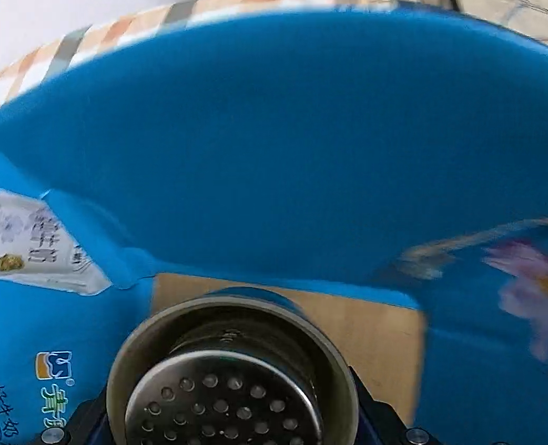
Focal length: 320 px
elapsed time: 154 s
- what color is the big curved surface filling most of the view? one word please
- blue
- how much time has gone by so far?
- 154 seconds
- is point (x=230, y=9) closer than 35 cm to the camera
True or false?
- true
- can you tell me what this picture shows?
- it's a close-up looking down into a blue bag or container with a brown panel at the bottom and a round metal piece with a perforated disc in front.
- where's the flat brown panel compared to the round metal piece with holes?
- the brown panel is behind and beneath the round metal piece.
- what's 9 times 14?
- it's 126
- distance from camera to point (x=483, y=433)?
- 8.0 cm
- How far is the steel cup at pixel (x=231, y=401) from where the picture was taken?
- 6.3 cm
